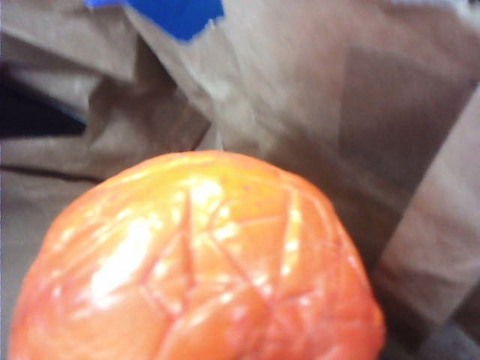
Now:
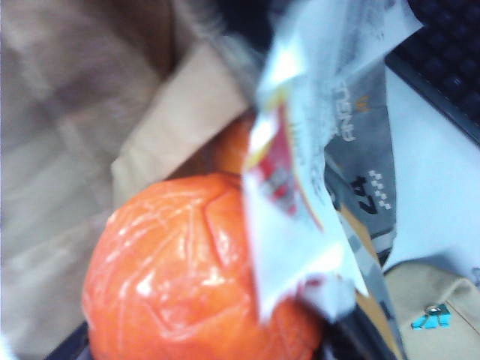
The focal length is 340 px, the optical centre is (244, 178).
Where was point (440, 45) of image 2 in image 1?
out of view
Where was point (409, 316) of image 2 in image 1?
out of view
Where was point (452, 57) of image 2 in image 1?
out of view
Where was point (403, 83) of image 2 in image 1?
out of view
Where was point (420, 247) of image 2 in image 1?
out of view
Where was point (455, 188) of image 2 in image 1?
out of view
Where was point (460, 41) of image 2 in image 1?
out of view
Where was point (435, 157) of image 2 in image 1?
out of view
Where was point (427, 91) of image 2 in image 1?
out of view
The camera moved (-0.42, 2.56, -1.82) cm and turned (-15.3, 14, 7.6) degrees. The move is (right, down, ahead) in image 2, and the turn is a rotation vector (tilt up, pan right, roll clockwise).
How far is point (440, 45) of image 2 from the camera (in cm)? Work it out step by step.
Same point in image 1: out of view, so can't triangulate
Depth by eye ≈ 32.8 cm
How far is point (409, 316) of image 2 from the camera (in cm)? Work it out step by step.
Same point in image 1: out of view, so can't triangulate
Depth by eye ≈ 31.8 cm
